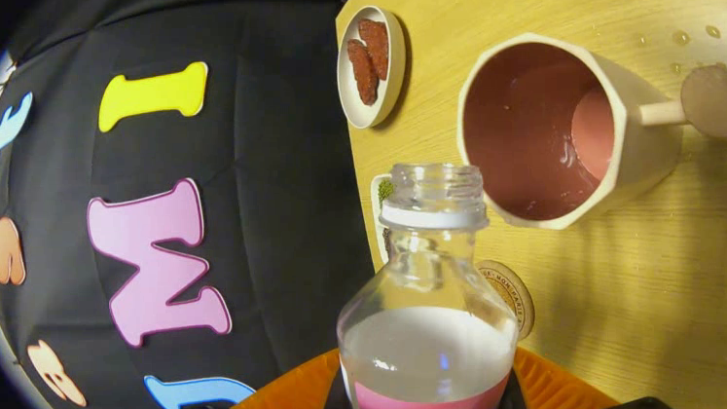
the depth at the small white oval dish @ (372, 64) in m? Tell me briefly. Answer: 0.414 metres.
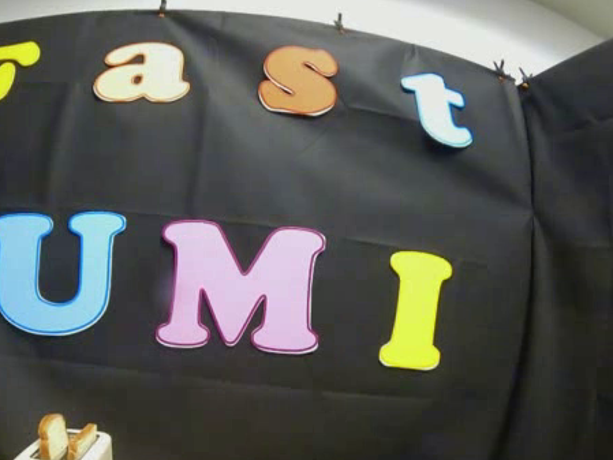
the depth at pixel (527, 116) in m? Tell me briefly. Answer: 1.314 metres.
